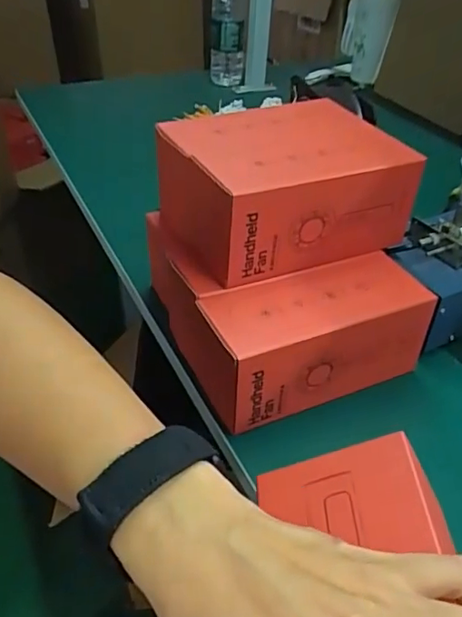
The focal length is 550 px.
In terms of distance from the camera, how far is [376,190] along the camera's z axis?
0.450 metres

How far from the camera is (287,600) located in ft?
0.604

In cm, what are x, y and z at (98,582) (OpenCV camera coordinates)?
(-26.6, 55.0, 108.5)

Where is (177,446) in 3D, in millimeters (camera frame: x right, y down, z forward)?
(-22, 57, 226)

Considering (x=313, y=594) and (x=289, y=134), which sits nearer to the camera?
(x=313, y=594)

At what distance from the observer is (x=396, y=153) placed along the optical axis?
0.454m

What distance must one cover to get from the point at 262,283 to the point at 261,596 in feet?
0.960

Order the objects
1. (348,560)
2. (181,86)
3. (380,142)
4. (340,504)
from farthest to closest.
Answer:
(181,86) > (380,142) > (340,504) > (348,560)

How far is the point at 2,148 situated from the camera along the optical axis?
53.32 inches

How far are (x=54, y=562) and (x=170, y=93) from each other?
3.217 ft

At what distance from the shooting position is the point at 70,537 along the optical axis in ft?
3.681

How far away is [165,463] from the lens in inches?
8.63

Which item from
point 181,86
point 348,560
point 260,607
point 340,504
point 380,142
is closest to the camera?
point 260,607

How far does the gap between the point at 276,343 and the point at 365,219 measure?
14.7 cm

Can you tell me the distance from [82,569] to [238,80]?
106.7cm

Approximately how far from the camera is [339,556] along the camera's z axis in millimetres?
205

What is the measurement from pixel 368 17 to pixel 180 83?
1.261 ft

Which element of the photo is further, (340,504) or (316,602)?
(340,504)

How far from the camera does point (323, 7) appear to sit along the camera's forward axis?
2148 mm

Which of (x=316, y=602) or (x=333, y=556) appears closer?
(x=316, y=602)

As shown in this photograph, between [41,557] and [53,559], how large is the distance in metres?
0.025

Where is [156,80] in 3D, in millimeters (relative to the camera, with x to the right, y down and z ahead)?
(-148, -454, 1119)

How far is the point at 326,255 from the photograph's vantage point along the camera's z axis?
470mm
